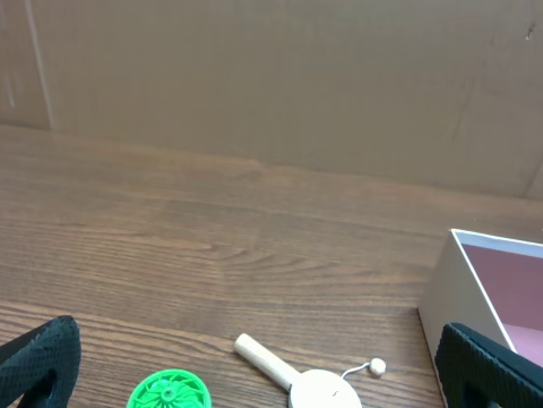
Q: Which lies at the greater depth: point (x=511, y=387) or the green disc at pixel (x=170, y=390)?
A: The green disc at pixel (x=170, y=390) is further.
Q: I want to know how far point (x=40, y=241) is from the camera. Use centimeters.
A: Roughly 37.2 centimeters.
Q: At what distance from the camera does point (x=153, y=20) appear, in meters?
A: Estimated at 0.527 meters.
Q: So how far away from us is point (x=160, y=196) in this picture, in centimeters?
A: It's roughly 48.2 centimeters from the lens.
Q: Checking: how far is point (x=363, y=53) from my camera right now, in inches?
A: Around 20.8 inches.
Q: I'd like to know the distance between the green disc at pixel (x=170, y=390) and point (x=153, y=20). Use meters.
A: approx 0.497 meters
